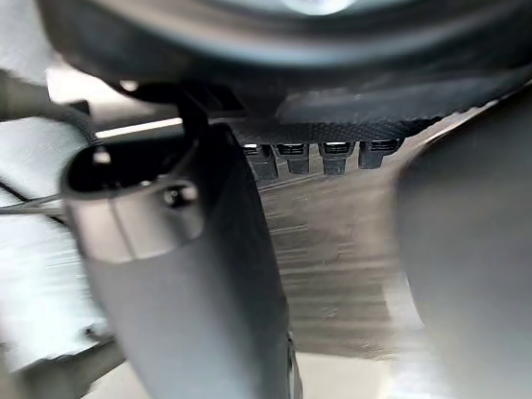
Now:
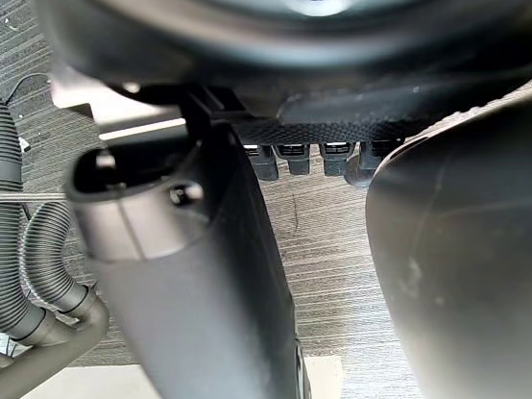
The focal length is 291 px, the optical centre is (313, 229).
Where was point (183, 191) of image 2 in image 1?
on the gripper
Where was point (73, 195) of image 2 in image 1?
on the gripper
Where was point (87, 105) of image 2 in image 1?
on the gripper
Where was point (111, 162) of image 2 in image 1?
on the gripper
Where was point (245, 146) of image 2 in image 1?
on the gripper
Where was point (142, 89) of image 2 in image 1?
on the gripper
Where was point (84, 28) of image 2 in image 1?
on the gripper
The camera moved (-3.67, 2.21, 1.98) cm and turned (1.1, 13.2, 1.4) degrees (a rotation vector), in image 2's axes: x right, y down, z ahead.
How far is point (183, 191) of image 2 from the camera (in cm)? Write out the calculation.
Match in image 1: it moves with the camera, so can't triangulate
Depth ≈ 4.8 cm
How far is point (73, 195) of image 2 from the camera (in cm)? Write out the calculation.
Match in image 1: it moves with the camera, so can't triangulate
Depth ≈ 4.6 cm
